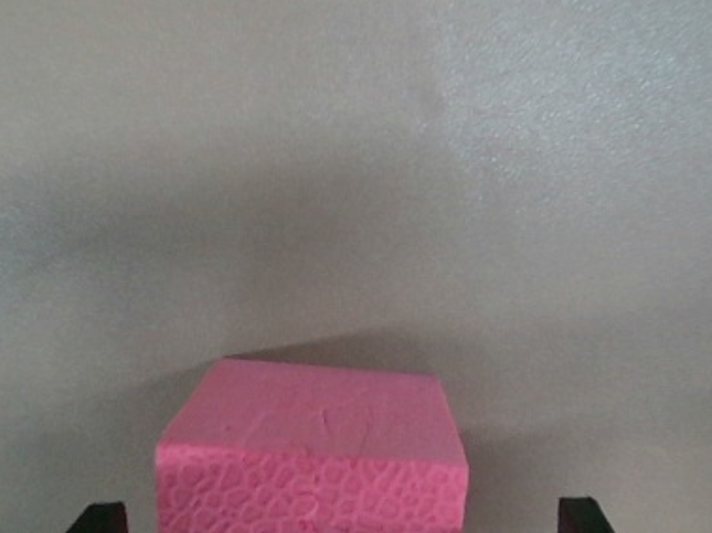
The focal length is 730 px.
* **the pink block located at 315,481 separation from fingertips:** 3.1 centimetres
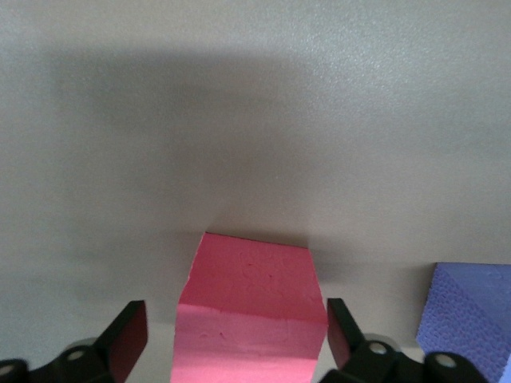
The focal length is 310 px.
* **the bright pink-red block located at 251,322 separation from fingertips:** 4.6 centimetres
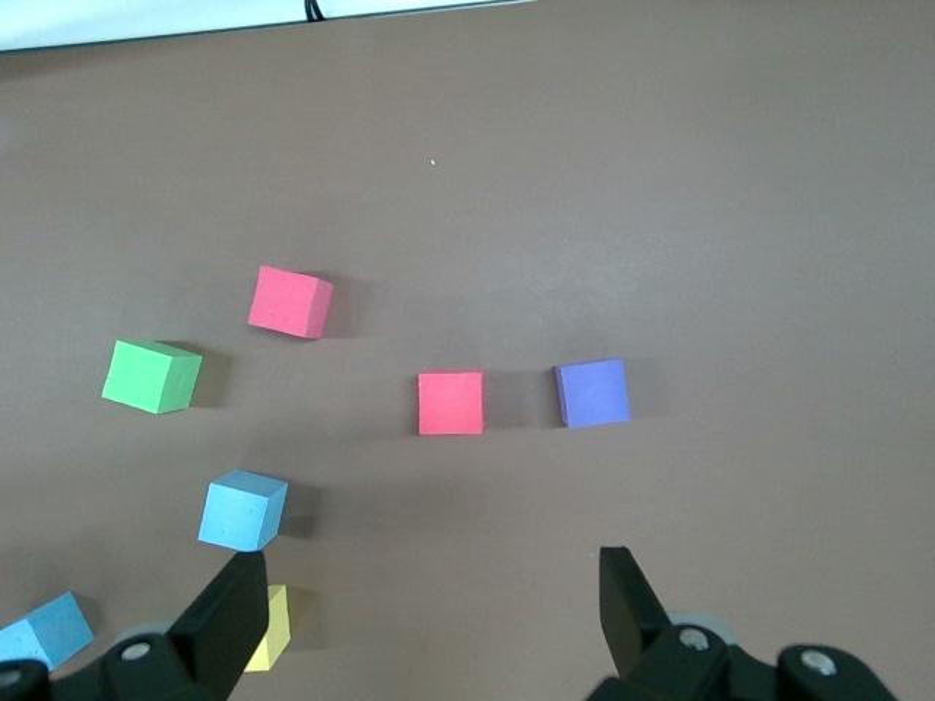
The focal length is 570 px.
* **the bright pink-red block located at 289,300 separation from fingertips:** 43.8 centimetres
